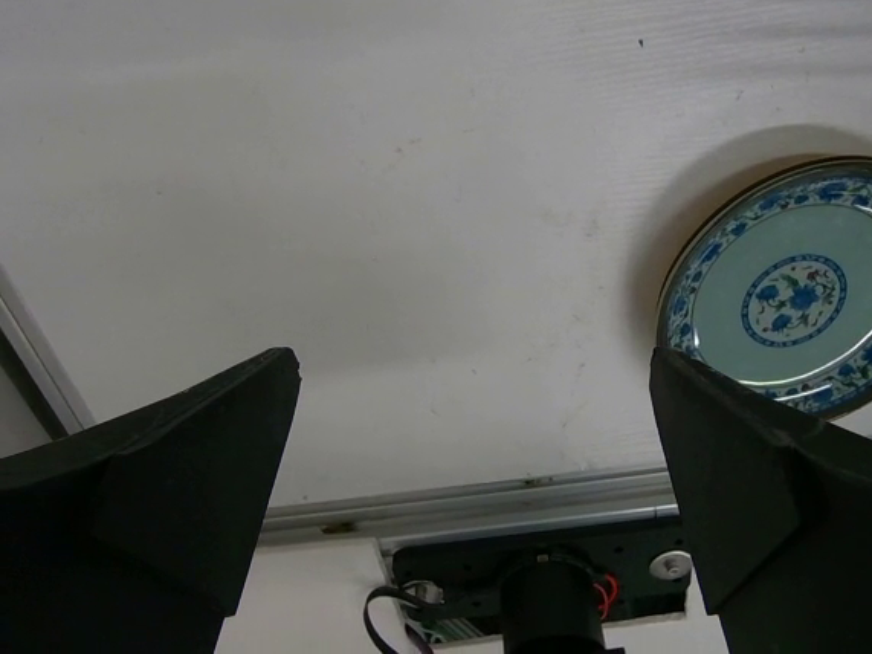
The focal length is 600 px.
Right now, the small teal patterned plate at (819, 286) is 8.9 inches from the gripper tips.
